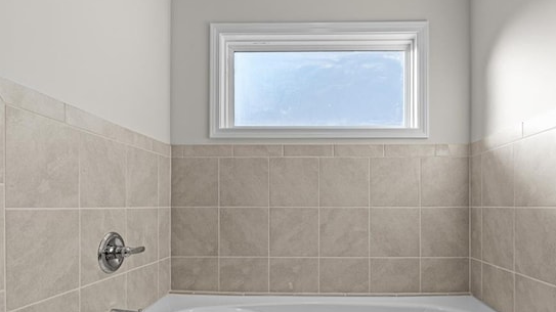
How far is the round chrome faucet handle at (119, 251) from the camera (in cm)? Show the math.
Edges: (105, 273), (144, 246)
True size ≈ 17.5 cm
Apparent size = √((144 − 105)² + (273 − 246)²) = 47 px
Focal length ≈ 410 px
Distance = focal length × true size ÷ apparent size = 410 × 17.5 ÷ 47 = 152.7 cm
